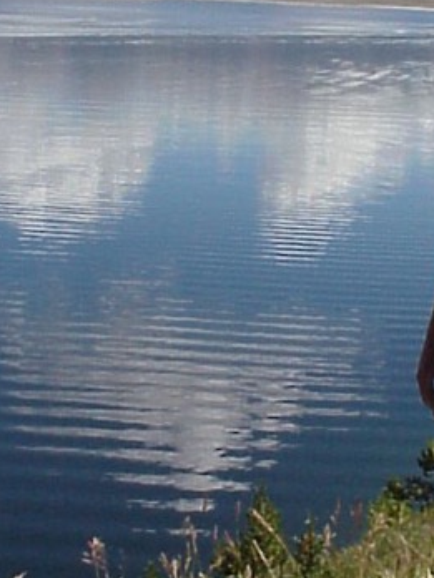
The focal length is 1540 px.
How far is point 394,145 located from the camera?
64296mm

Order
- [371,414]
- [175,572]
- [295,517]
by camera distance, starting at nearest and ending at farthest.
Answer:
[175,572] → [295,517] → [371,414]

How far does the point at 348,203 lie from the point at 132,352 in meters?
19.0

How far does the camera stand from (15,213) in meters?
44.1

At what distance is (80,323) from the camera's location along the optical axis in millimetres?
33481

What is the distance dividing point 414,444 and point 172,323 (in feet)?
27.0

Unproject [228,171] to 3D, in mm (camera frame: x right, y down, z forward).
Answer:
(417, -4173, 55039)

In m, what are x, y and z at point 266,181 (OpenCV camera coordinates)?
(1.71, -3.67, 52.79)

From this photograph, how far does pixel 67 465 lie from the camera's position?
25.7 metres

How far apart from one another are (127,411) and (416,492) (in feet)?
24.7

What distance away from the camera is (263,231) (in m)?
43.9

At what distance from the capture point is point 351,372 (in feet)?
100

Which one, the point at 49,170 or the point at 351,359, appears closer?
the point at 351,359

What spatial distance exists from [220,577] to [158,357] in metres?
20.8

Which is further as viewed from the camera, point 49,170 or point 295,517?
point 49,170

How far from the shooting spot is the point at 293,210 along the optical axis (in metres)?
47.3

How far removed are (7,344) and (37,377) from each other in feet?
7.61

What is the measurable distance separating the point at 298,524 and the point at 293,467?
9.42ft

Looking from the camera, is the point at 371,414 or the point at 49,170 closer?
the point at 371,414

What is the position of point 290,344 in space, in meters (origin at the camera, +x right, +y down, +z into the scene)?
(1.53, 1.17, 32.31)

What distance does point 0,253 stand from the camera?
3878 centimetres

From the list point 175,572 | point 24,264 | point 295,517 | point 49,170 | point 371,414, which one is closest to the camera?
point 175,572

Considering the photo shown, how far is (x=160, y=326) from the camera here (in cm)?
3342
